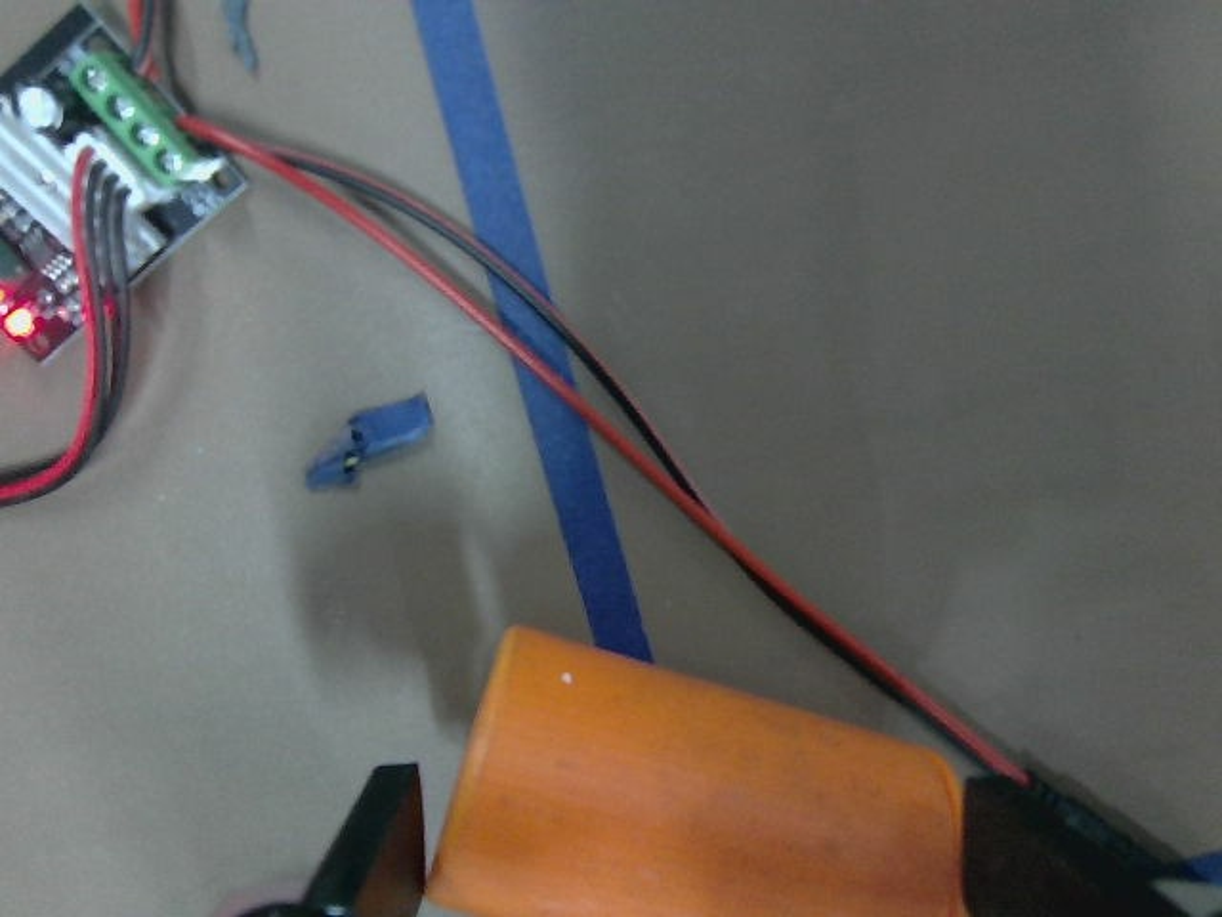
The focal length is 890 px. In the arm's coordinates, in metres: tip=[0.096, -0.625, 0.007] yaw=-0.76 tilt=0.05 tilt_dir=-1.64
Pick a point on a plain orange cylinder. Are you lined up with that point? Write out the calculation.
Plain orange cylinder: pixel (688, 784)
Spot straight below the gripper: (684, 779)
Gap right in the picture ≈ -0.003 m
Gap up in the picture ≈ 0.013 m
Picture right, in the arm's axes = (cos(yaw), sin(yaw)) = (cos(-0.76), sin(-0.76)) = (0.725, -0.689)
Picture up, in the arm's axes = (-sin(yaw), cos(yaw)) = (0.689, 0.725)
Move = gap right * picture right + gap up * picture up = -0.003 * (0.725, -0.689) + 0.013 * (0.689, 0.725) = (0.007, 0.011) m
Target = tip + move = (0.096, -0.625) + (0.007, 0.011) = (0.103, -0.614) m
Distance to move = sqrt(0.007^2 + 0.011^2) = 0.013 m
Lined up (within 0.02 m)? 0.013 < 0.02, so yes
